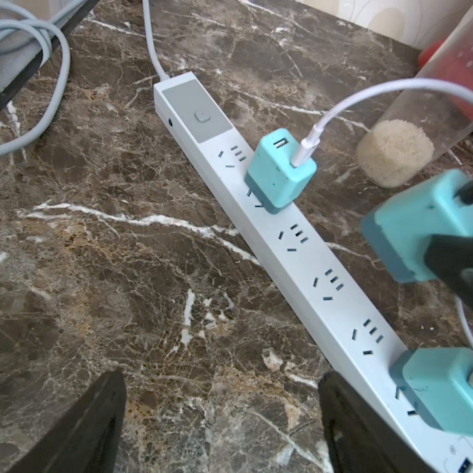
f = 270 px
the teal adapter at <431, 373> approach-axis distance ahead of gripper - 0.039 metres
the teal adapter at <431, 373> L/R of the gripper - right
